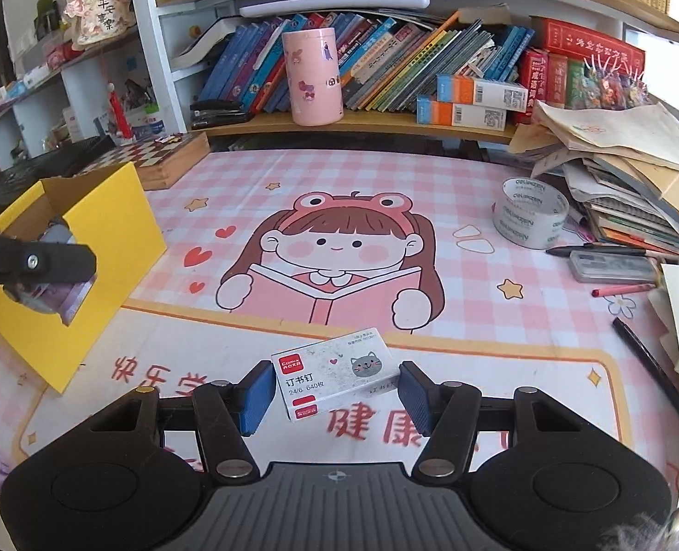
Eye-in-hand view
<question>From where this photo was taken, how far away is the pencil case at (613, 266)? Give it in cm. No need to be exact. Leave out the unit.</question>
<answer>27</answer>
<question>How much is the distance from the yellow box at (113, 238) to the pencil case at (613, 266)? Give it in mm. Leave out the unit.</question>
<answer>508</answer>
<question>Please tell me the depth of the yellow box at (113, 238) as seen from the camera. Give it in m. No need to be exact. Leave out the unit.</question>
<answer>0.29</answer>
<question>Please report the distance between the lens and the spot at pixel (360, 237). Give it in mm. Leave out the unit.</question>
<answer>352</answer>
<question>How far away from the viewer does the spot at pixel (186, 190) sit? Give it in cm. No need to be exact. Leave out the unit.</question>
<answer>48</answer>
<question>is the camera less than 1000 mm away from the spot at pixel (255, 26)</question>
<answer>Yes</answer>
